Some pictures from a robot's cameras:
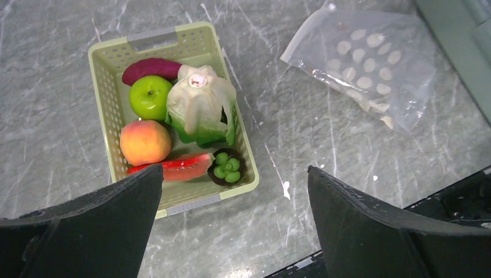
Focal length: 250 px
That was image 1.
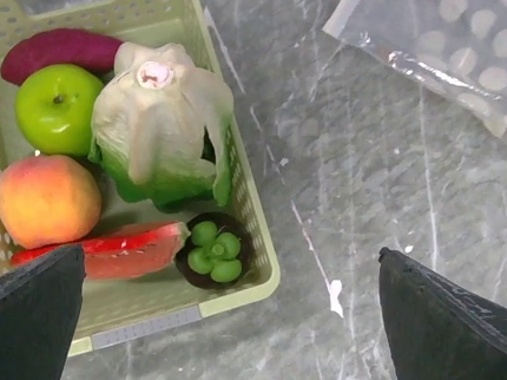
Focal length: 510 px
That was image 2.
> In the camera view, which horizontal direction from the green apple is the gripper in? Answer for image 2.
Right.
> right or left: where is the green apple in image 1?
Left.
